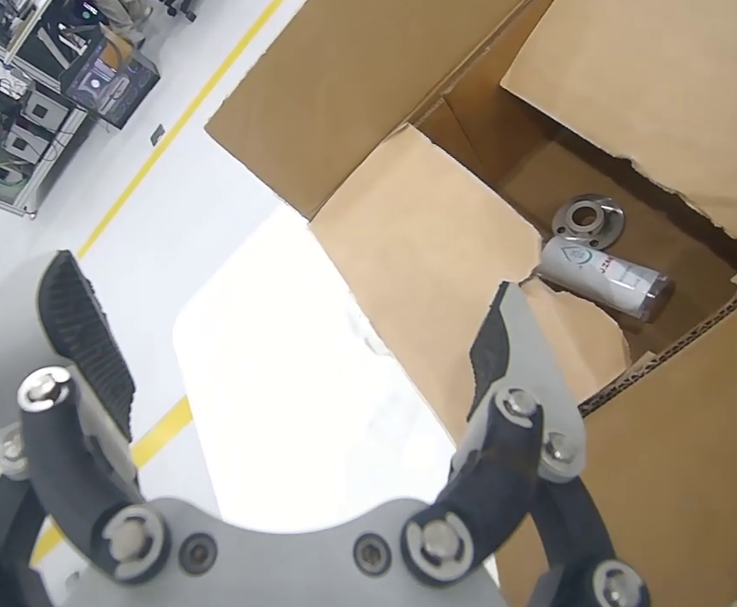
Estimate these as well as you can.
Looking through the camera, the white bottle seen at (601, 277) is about 35.9 cm away.
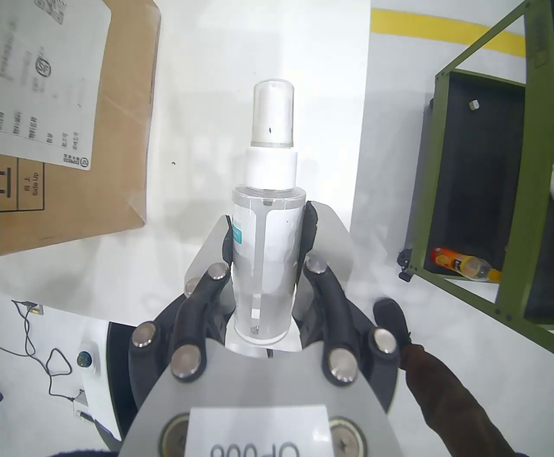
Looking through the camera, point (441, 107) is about 62.7 cm away.
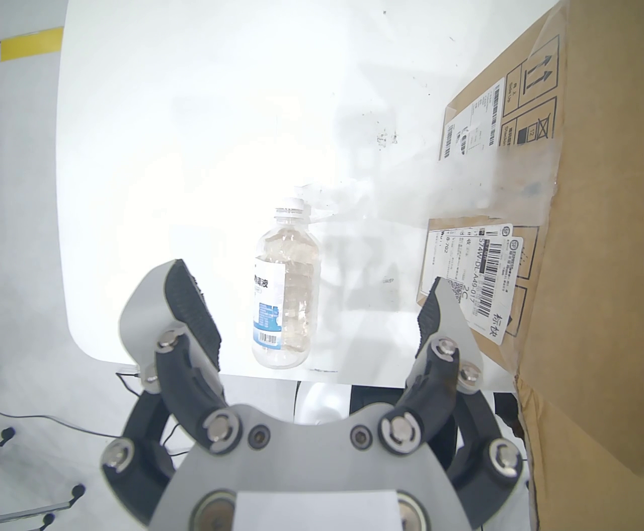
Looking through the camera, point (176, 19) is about 25.2 cm away.
